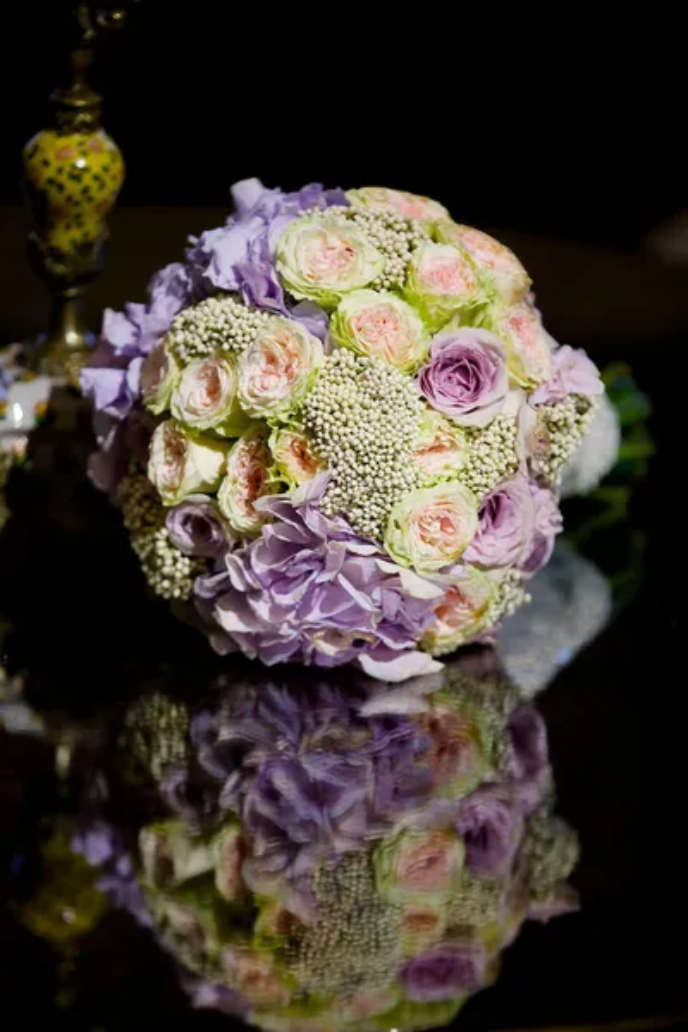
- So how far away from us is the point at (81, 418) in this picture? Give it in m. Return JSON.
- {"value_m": 1.50}
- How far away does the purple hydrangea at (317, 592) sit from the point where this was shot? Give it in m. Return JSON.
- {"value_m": 1.31}
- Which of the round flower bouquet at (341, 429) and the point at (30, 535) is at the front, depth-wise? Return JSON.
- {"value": "round flower bouquet at (341, 429)"}
